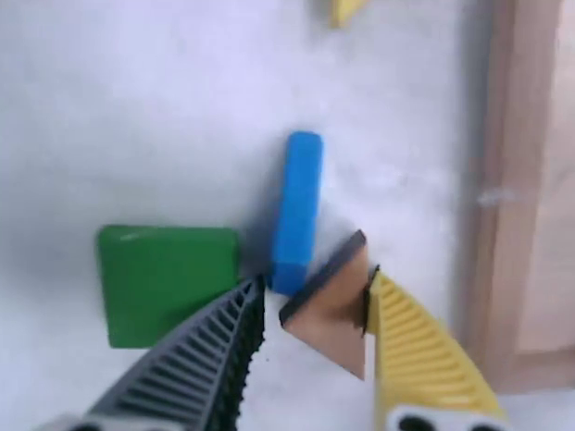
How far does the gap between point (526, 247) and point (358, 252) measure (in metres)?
0.048

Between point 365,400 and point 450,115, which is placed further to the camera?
point 365,400

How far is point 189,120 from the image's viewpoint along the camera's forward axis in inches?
4.08

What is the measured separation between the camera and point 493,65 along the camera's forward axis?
0.099 meters

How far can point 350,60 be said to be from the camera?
99 millimetres

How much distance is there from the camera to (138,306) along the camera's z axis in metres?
0.115

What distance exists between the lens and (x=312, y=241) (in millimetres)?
108

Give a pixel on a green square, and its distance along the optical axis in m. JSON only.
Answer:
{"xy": [166, 281], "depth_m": 0.113}

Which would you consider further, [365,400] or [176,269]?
[365,400]

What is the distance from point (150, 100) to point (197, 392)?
67 mm

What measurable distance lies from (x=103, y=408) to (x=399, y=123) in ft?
0.294

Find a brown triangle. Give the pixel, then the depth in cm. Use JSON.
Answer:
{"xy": [331, 318], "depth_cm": 11.2}

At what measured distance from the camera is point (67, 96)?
0.101 meters

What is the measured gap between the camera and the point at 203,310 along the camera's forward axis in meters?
0.104

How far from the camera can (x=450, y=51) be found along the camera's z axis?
0.322ft

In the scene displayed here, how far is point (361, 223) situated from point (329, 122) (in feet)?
0.096

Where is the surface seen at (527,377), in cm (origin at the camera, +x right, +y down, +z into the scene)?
(7.6, 5.1, 13.2)

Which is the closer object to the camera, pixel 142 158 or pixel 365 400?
pixel 142 158

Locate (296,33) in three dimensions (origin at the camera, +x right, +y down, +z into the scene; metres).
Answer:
(0.002, -0.042, 0.096)
